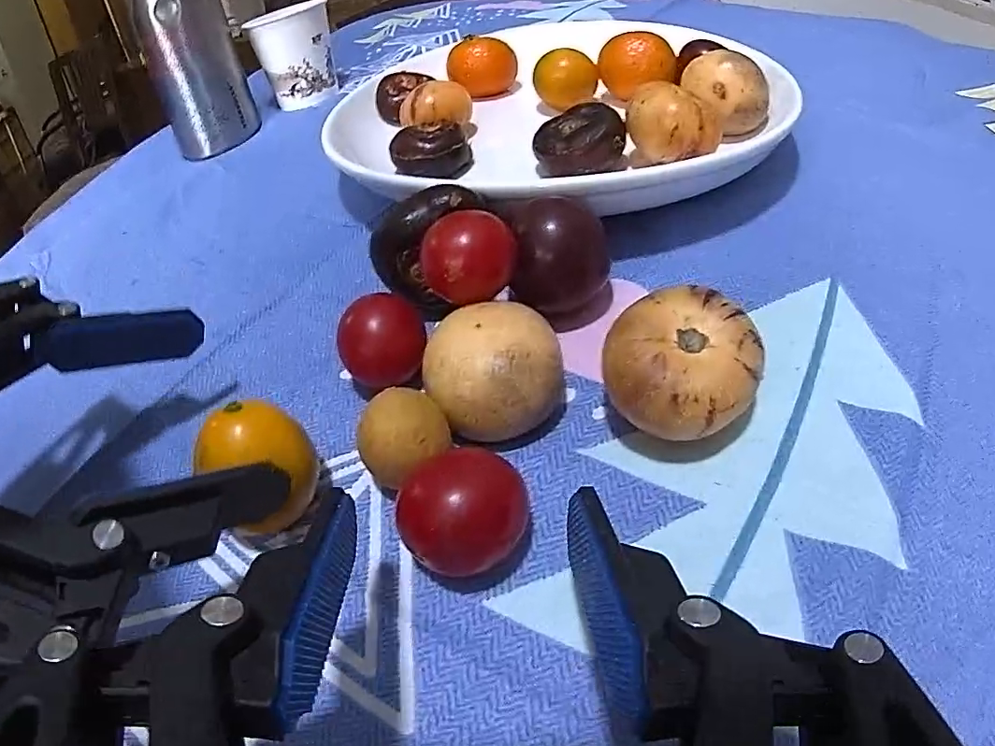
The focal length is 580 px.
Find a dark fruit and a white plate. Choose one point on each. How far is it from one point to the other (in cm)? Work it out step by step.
Dark fruit: at (561, 270), depth ≈ 18.3 cm
White plate: at (509, 151), depth ≈ 28.4 cm
Gap in the image plane ≈ 7.9 cm
Depth gap = 28.4 − 18.3 = 10.1 cm
Distance = √(gap in the image plane² + depth gap²) = √(7.9² + 10.1²) = 12.8 cm
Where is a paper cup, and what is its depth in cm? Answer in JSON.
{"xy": [291, 42], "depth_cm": 38.9}
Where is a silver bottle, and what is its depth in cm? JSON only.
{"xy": [177, 4], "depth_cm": 32.1}
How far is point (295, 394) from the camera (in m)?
0.201
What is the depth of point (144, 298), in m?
0.272
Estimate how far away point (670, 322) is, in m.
0.150
